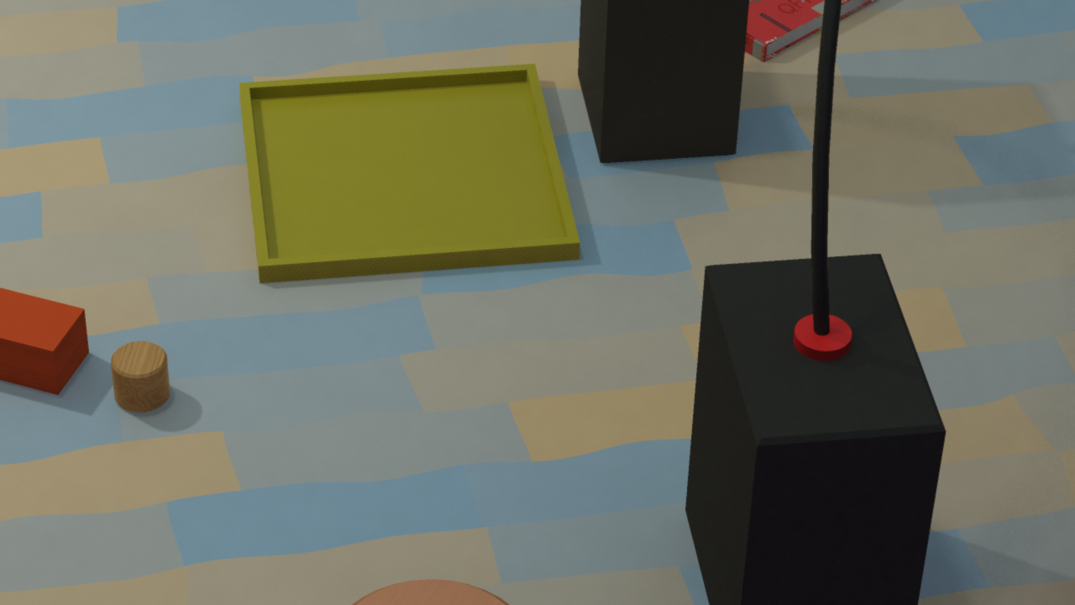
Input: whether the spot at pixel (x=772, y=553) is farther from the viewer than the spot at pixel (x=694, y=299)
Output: No
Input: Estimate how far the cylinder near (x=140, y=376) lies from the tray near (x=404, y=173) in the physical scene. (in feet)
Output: About 0.7 ft, straight-line.
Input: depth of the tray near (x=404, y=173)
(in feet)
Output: That's 4.4 ft.
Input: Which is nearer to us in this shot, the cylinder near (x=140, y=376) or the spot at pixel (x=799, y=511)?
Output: The spot at pixel (x=799, y=511) is in front.
